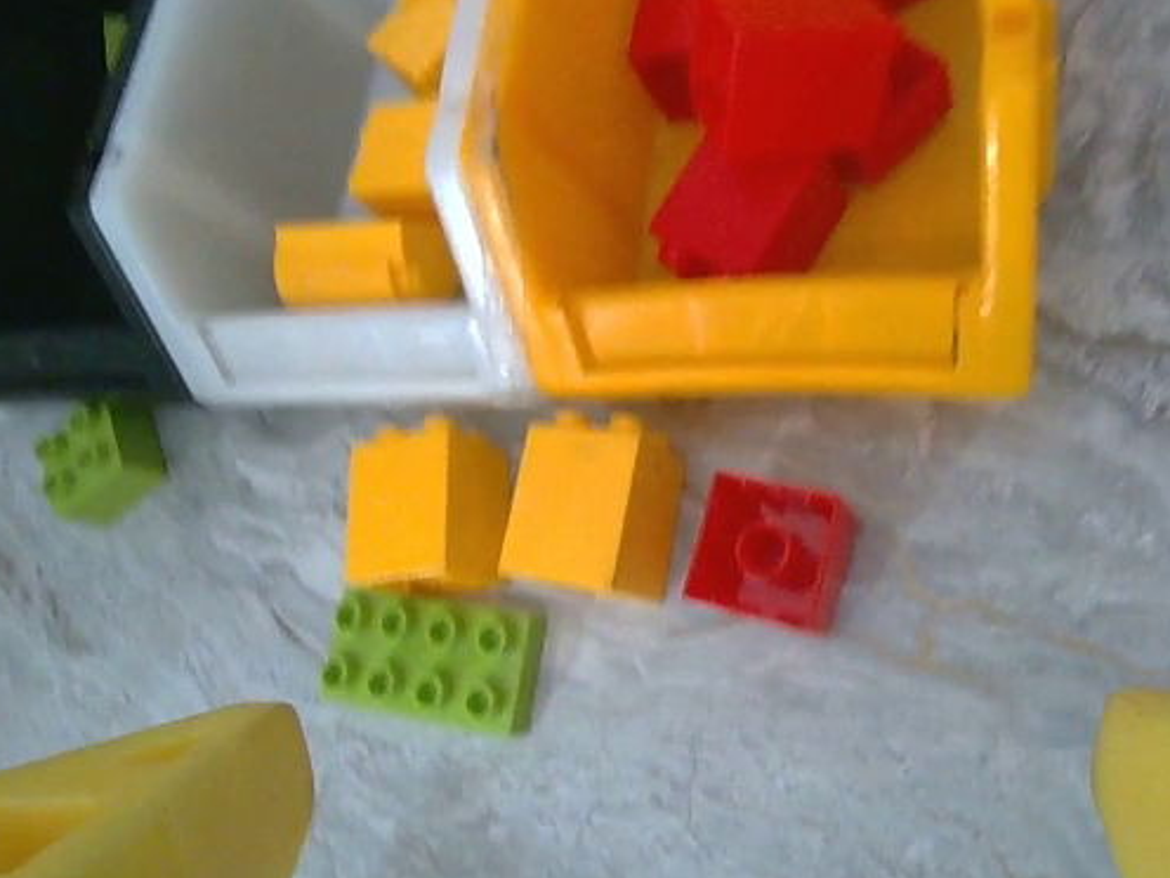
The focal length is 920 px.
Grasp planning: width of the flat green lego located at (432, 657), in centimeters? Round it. 3 cm, roughly.
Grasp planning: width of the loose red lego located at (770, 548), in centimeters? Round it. 4 cm, roughly.
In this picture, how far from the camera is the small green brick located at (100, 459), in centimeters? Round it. That's 30 cm.
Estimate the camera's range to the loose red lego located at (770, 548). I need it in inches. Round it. 9 in, roughly.
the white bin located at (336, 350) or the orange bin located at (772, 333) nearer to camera It's the orange bin.
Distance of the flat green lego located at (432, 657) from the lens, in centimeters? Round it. Approximately 25 cm.
